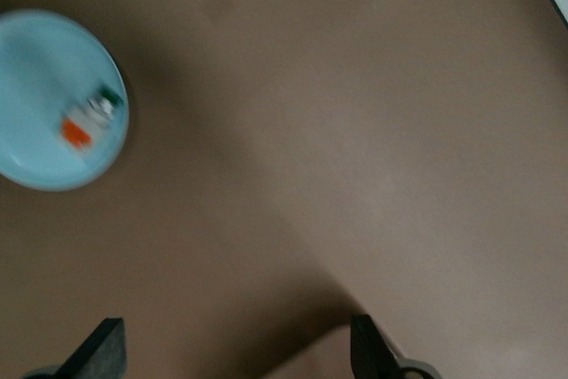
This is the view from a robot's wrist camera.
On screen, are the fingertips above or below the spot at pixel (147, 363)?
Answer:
above
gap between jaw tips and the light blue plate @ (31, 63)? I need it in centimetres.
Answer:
39.4 cm
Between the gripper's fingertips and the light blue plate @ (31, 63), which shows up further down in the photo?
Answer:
the gripper's fingertips
